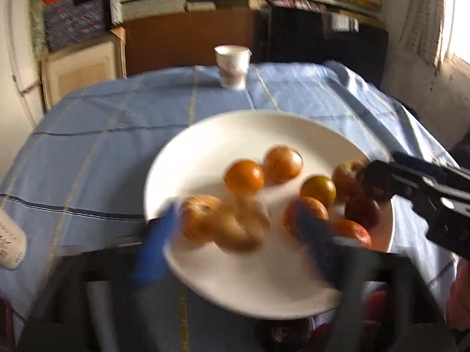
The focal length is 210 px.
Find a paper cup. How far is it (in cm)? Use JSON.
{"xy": [232, 58], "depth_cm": 39.0}
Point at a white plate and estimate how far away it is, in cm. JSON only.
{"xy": [274, 281], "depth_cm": 14.3}
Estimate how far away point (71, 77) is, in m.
0.93
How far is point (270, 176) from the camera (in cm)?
22.3
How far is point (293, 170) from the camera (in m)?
0.21
